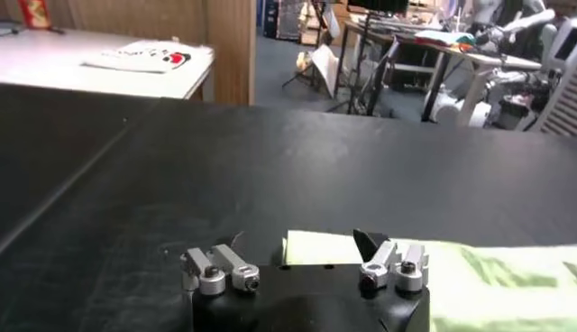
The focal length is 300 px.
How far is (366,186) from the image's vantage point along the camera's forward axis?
1.281ft

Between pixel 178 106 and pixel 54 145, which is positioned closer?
pixel 54 145

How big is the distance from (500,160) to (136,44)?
3.209 feet

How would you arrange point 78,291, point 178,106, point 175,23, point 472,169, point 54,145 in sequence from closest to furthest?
point 78,291 → point 54,145 → point 472,169 → point 178,106 → point 175,23

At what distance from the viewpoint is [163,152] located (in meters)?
0.403

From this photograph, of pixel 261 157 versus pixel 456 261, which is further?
pixel 261 157

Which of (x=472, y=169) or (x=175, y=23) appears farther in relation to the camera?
(x=175, y=23)

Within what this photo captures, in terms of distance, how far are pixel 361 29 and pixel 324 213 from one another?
2449mm

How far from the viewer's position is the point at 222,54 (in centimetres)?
107.8

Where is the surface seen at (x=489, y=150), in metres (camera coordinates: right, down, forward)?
(0.362, -0.030, 0.528)

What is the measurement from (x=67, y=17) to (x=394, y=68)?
11.435 feet

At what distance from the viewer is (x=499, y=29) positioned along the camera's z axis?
225.0 cm

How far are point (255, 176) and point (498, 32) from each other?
8.806ft

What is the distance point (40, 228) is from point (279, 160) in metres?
0.272

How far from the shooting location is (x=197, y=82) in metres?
0.795

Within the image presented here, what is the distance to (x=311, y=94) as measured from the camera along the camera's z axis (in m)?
3.315

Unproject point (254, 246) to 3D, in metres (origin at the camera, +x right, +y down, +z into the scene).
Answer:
(-0.032, 0.075, 0.280)

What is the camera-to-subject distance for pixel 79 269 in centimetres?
23.7

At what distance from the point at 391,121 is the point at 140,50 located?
0.698m

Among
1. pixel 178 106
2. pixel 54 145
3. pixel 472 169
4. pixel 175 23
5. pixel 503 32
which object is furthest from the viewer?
pixel 503 32

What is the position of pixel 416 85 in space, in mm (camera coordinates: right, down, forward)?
(1666, -1062, 3838)

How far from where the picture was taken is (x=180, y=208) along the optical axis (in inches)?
12.28

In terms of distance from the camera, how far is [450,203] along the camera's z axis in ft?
1.246
